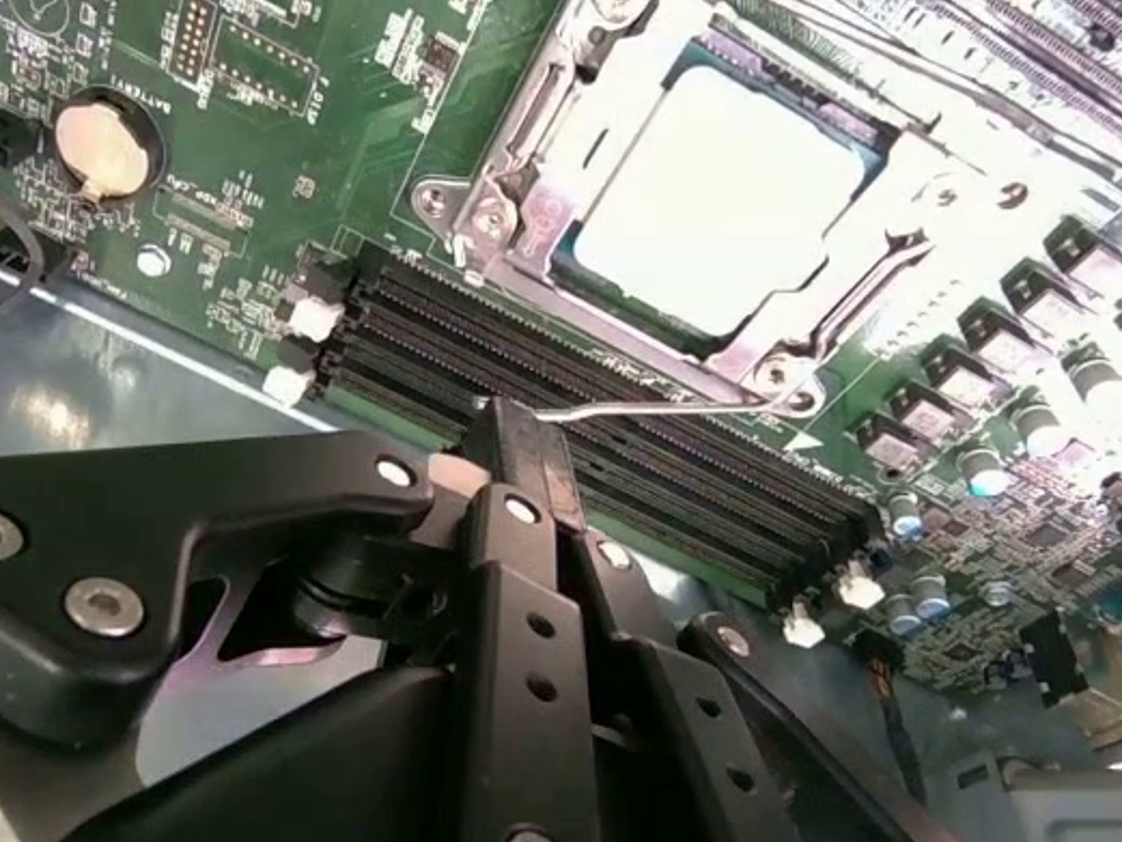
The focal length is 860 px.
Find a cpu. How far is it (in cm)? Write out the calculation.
Pixel: (741, 188)
Endpoints: (659, 309), (785, 108)
Size in pixels = √((785 - 659)² + (309 - 108)²) = 237 px
Real size ≈ 4.3 cm
Distance = focal length · real size / size in pixels = 860 · 4.3 / 237 = 15.6 cm
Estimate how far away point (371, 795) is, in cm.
7.1
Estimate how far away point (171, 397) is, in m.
0.202
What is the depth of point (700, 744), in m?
0.085
